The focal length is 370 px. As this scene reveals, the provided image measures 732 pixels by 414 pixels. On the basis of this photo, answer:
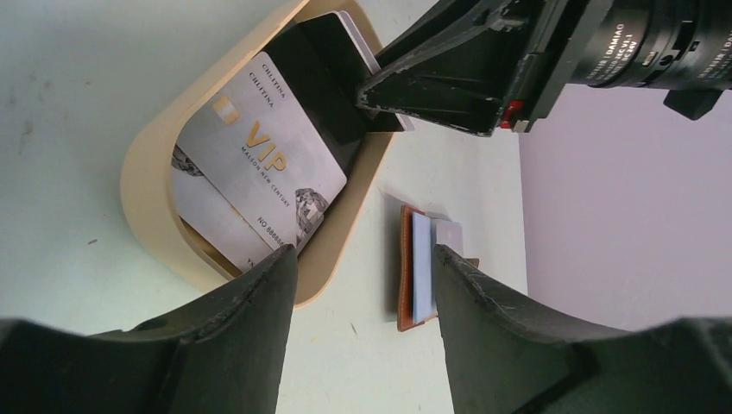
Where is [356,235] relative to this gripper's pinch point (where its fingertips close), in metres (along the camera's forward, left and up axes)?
(0.133, 0.007, -0.003)

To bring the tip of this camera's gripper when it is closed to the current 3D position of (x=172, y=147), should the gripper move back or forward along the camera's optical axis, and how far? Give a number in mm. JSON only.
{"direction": "back", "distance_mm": 26}

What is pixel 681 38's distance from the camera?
0.179m

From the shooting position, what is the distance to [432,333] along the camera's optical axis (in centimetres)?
37.5

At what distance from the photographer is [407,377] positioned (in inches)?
12.91

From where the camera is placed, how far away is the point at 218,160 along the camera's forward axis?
163 millimetres

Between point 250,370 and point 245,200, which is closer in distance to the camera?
point 250,370

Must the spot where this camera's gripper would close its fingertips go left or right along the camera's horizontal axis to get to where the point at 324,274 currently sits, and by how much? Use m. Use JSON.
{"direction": "left", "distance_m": 0.020}

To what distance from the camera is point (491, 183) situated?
60.6 centimetres

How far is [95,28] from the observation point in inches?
5.79

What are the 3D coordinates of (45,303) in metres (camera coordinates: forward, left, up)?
(0.127, 0.111, -0.033)

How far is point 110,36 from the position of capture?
5.97 inches

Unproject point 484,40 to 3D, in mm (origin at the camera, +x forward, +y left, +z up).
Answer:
(184, -58, 83)

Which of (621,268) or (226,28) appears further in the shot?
(621,268)

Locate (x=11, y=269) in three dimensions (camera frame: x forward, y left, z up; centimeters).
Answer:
(12.1, 11.7, -2.0)

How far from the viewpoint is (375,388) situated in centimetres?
28.7

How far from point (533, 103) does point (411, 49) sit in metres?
0.074

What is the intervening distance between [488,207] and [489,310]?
20.64 inches

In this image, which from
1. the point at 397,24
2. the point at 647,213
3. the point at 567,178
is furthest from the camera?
the point at 567,178

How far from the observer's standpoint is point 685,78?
0.191m

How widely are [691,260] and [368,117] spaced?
2.471 feet

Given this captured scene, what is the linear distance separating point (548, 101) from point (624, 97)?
756 mm

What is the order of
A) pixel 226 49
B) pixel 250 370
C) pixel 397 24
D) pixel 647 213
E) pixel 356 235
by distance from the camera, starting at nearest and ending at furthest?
pixel 250 370 → pixel 226 49 → pixel 356 235 → pixel 397 24 → pixel 647 213

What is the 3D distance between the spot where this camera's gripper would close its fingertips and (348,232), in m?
0.053

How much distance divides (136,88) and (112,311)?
0.306 feet

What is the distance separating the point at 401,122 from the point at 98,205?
0.170 metres

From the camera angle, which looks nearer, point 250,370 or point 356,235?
point 250,370
